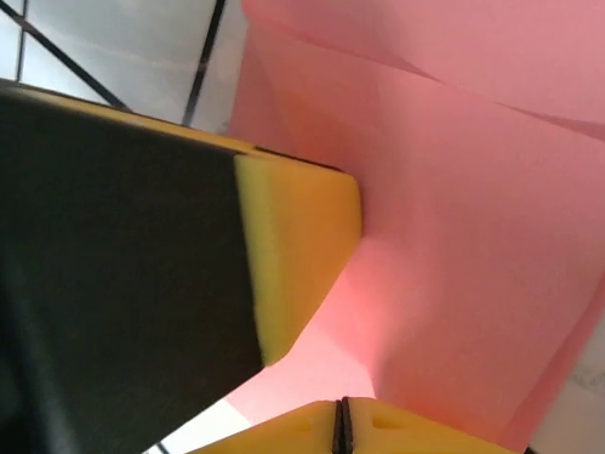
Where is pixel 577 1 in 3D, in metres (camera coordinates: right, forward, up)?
(0.044, 0.074, 0.036)

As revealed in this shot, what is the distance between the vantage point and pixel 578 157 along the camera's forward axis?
0.077 metres

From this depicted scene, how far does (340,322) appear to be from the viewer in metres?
0.113

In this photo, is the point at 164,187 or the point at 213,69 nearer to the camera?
the point at 164,187

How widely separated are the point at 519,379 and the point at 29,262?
83mm

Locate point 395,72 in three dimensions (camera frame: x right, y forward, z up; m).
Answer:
(0.019, 0.096, 0.031)

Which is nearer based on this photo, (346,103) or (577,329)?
(577,329)

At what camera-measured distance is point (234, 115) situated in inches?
4.95

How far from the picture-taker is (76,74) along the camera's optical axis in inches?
6.73

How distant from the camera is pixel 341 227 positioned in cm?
9.5

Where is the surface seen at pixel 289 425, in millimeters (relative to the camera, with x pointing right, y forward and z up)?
(-2, 77, -32)

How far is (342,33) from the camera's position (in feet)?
0.336

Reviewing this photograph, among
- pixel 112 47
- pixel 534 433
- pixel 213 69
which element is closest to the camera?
pixel 534 433

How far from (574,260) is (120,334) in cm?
7.3

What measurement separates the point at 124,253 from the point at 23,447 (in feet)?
0.117

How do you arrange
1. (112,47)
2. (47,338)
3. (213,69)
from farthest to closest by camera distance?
(112,47), (213,69), (47,338)

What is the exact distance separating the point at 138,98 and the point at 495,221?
113mm

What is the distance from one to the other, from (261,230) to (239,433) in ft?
0.105

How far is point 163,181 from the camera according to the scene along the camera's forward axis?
6.5 centimetres

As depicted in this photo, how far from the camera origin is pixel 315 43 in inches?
4.21

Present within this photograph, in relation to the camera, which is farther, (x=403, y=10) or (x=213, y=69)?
(x=213, y=69)

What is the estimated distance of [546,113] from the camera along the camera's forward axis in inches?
3.11

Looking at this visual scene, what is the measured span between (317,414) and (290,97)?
70mm
